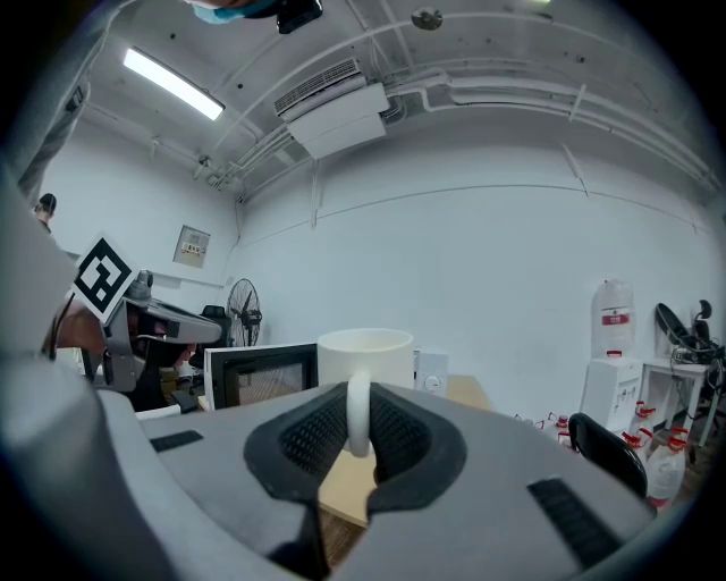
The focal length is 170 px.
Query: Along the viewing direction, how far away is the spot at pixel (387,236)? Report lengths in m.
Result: 1.28
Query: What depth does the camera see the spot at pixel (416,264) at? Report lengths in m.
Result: 1.16
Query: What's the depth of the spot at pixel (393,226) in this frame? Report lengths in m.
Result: 1.27
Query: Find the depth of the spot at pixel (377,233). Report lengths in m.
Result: 1.31
